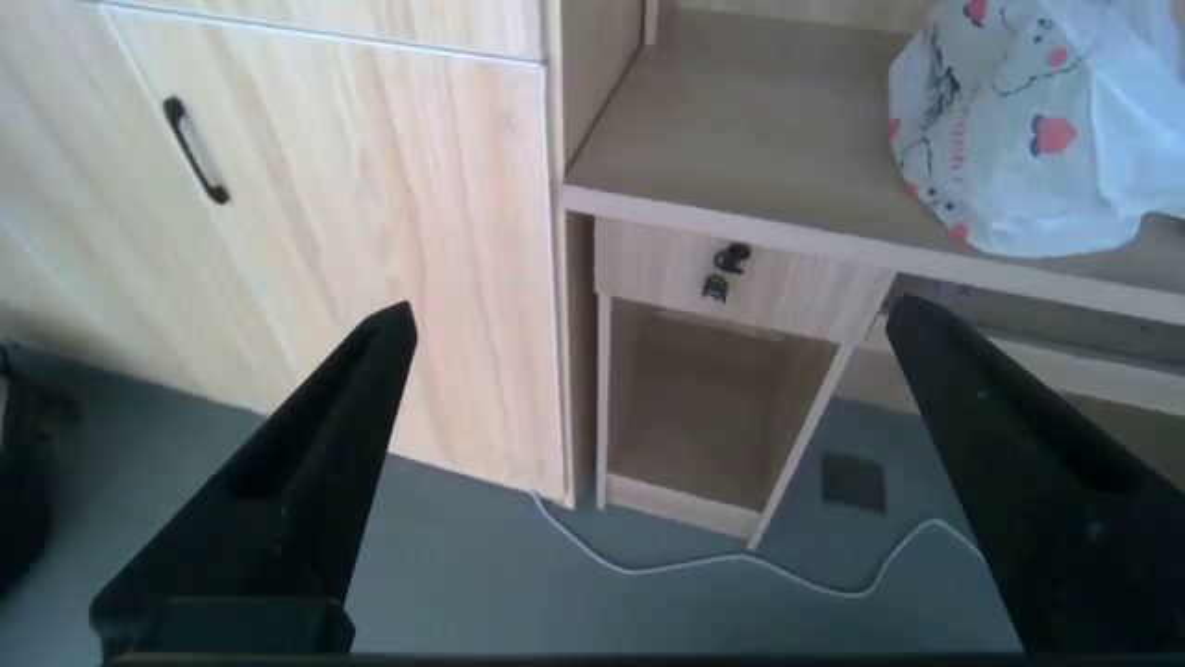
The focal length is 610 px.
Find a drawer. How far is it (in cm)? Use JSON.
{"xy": [804, 295], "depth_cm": 59.7}
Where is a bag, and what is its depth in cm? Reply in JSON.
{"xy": [1039, 89], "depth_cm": 41.9}
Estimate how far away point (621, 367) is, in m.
0.88
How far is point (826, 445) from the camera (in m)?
1.14
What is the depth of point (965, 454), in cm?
10.3
